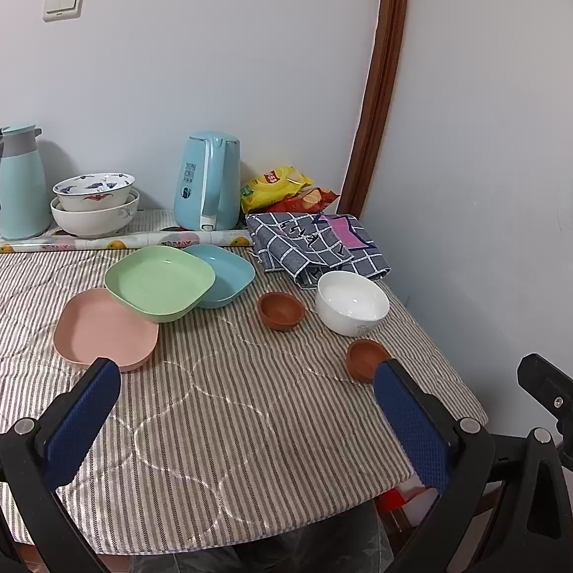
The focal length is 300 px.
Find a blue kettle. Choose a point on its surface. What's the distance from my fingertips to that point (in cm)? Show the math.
Where the fingertips would meet: at (248, 354), depth: about 13.1 cm
Blue kettle: at (207, 188), depth: about 52.9 cm
Ahead = object depth - fingertip depth = 52.9 - 13.1 = 39.8 cm
Right of the fingertips: about -7.3 cm
Down from the fingertips: about -19.0 cm
Straight-line distance = sqrt(ahead^2 + right^2 + down^2) = sqrt(39.8^2 + (-7.3)^2 + (-19.0)^2) = 44.7 cm
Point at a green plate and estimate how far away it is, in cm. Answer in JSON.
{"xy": [160, 281], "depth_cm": 44.1}
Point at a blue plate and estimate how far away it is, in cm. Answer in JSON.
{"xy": [234, 272], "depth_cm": 52.9}
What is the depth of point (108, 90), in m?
0.529
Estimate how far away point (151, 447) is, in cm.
26.9
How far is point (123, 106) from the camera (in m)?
0.562
